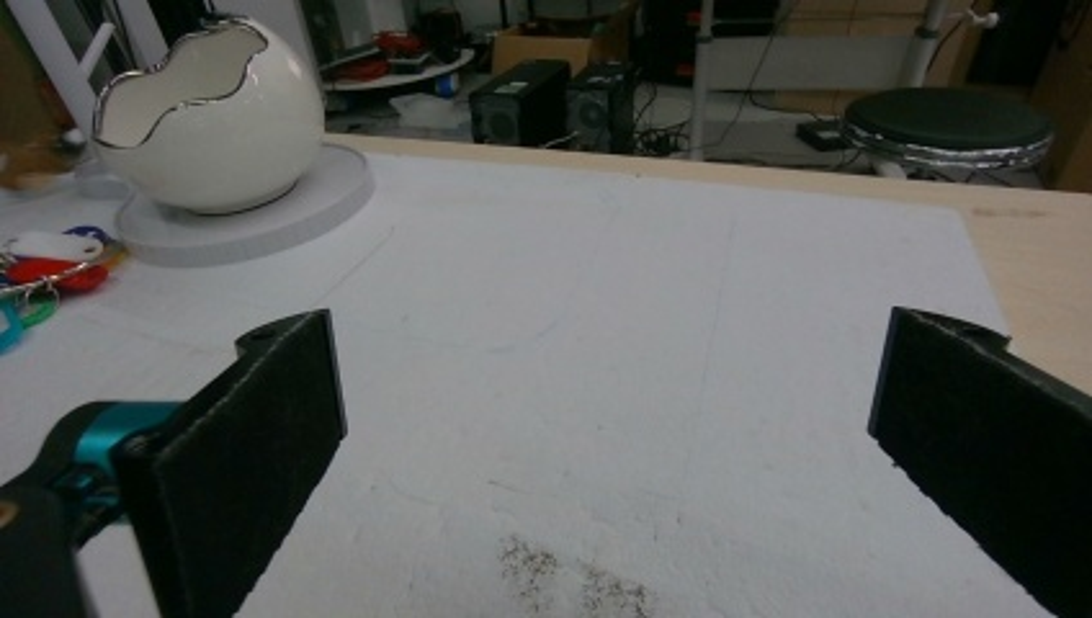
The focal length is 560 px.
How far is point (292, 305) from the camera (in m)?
0.30
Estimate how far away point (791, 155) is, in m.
2.13
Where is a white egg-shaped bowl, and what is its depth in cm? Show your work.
Position in the image: (209, 119)
Opposite edges: (129, 179), (308, 67)
Size in the image = sqrt((308 - 129)**2 + (179 - 67)**2) = 211 px
Real size ~ 12.2 cm
Distance from the camera = focal length * real size / size in the image = 560 * 12.2 / 211 = 32.4 cm
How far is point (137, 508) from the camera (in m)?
0.05
